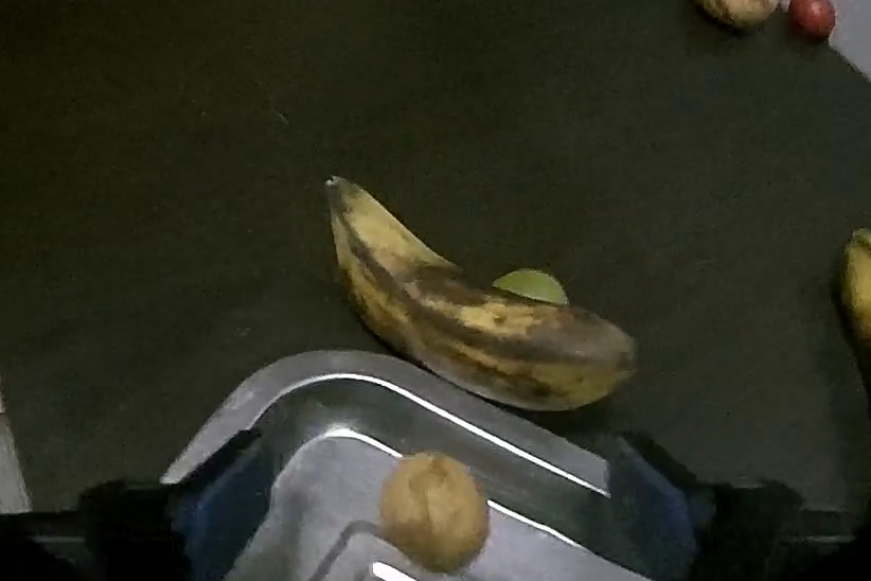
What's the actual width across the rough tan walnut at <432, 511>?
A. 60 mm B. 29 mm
B
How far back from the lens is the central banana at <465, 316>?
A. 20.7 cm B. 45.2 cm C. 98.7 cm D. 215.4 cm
A
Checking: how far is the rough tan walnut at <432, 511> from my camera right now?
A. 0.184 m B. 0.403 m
A
